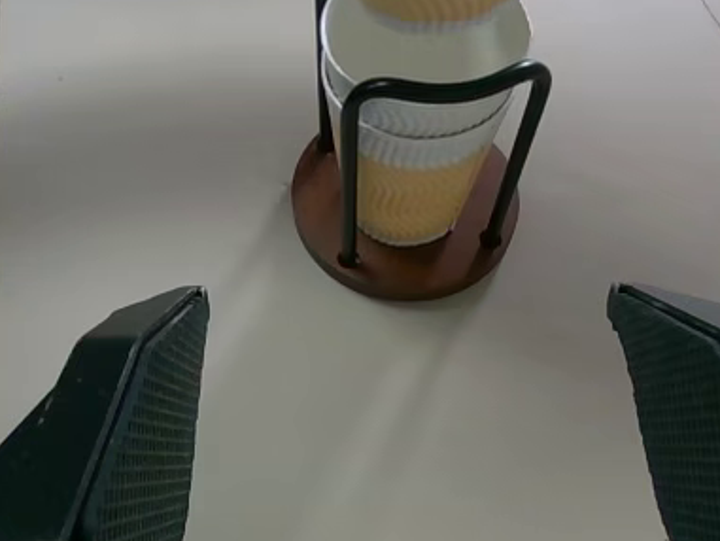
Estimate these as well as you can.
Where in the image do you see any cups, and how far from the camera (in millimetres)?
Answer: (422, 131), 251 mm
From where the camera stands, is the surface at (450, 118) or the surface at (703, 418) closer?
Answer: the surface at (703, 418)
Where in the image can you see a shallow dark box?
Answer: I can't find the shallow dark box in this picture.
